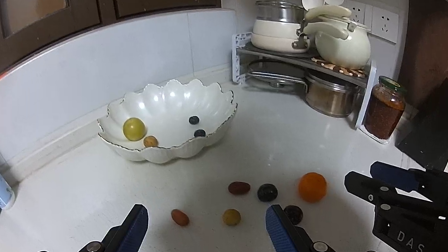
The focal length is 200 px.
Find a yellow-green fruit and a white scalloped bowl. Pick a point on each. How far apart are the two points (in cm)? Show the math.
Yellow-green fruit: at (134, 129), depth ≈ 37.9 cm
White scalloped bowl: at (164, 109), depth ≈ 48.0 cm
Difference across the image ≈ 7.2 cm
Depth difference = 48.0 - 37.9 = 10.1 cm
Distance = √(difference across the image² + depth difference²) = √(7.2² + 10.1²) = 12.4 cm
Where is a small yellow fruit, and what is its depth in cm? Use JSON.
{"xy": [152, 140], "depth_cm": 36.4}
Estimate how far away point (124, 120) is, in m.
0.429
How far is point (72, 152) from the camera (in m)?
0.405
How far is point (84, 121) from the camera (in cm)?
41.5
